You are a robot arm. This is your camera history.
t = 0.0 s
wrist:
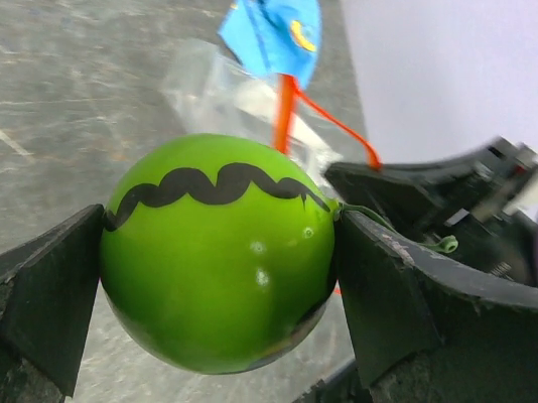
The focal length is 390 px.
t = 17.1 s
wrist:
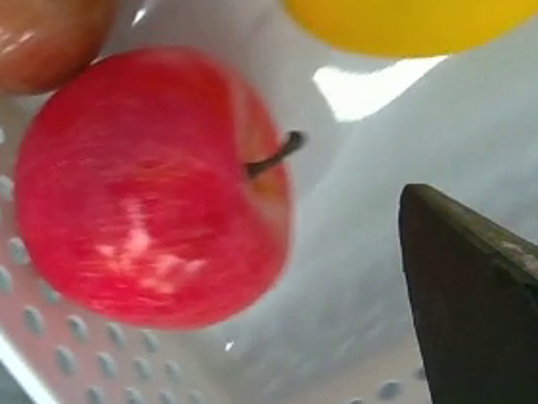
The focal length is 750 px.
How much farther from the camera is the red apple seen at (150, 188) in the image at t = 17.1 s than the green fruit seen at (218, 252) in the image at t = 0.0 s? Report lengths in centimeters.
7.7 centimeters

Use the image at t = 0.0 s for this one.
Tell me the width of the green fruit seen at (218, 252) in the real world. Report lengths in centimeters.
7.1 centimeters

